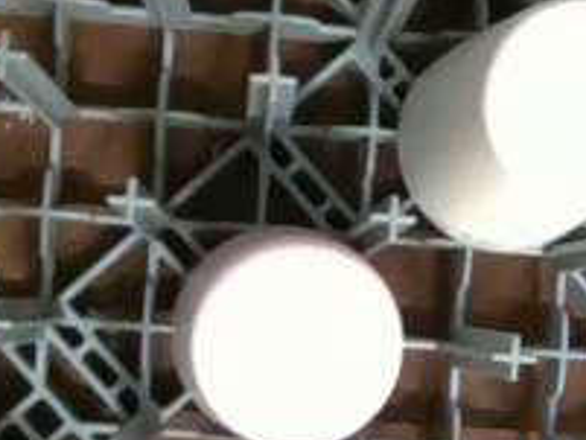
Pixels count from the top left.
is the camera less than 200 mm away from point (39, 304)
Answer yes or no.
no
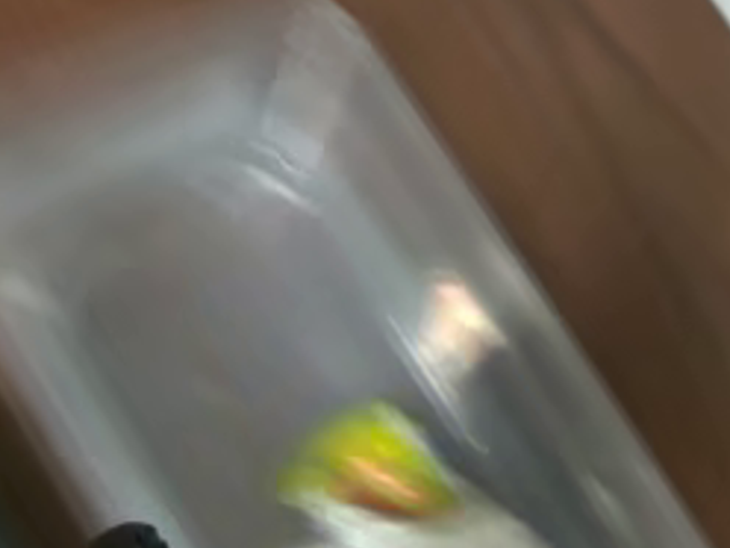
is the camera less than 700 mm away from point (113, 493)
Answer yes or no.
yes
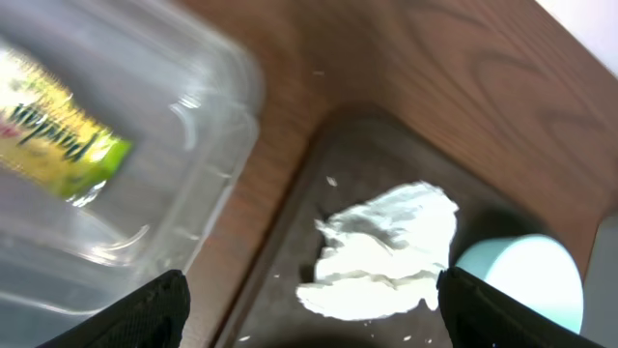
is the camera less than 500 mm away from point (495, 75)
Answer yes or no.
yes
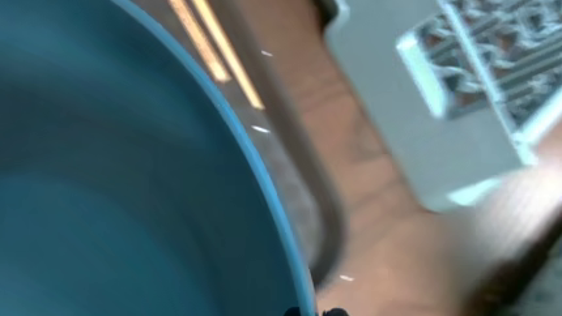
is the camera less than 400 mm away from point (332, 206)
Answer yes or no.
yes
